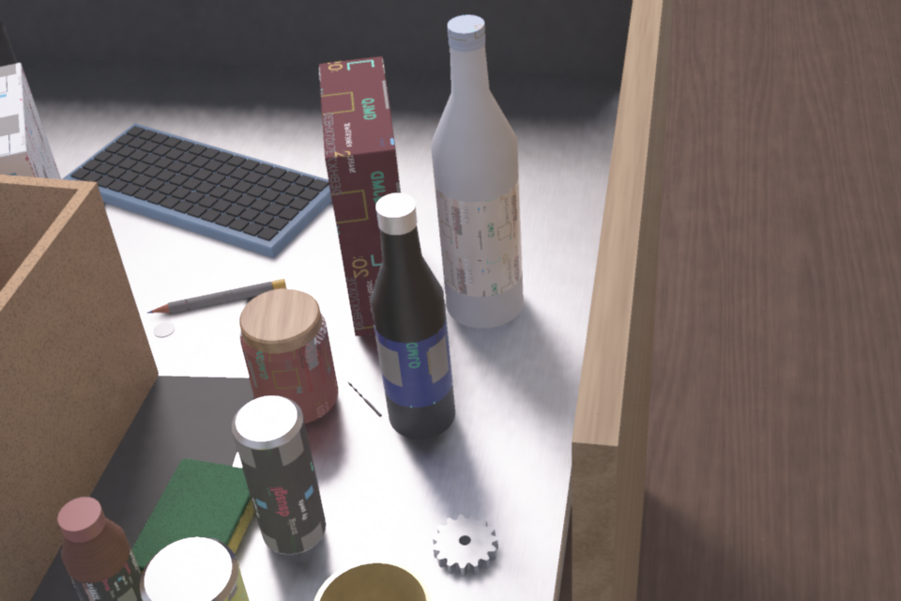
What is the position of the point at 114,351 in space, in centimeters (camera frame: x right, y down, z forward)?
(-29.0, 4.4, 102.0)

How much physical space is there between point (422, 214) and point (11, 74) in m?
0.432

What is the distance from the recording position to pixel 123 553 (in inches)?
33.49

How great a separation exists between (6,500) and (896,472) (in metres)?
1.538

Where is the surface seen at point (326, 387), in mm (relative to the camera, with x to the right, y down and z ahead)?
(-109, 76, 1035)

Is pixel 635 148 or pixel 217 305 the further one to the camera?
pixel 217 305

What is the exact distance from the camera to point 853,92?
2.844 meters

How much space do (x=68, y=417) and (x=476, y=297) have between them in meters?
0.376

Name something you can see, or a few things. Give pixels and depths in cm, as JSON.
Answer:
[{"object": "can", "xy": [280, 473], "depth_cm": 87.6}]

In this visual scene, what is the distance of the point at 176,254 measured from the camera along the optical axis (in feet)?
4.095

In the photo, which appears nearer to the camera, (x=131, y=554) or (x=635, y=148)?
(x=635, y=148)

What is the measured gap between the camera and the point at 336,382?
1.058 meters

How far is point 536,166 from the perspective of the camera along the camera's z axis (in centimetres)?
132.2

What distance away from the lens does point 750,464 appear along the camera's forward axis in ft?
6.580

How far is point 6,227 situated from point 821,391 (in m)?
1.543

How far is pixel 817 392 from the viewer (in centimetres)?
211.9

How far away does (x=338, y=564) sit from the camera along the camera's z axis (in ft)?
3.061

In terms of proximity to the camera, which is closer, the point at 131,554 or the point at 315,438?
the point at 131,554
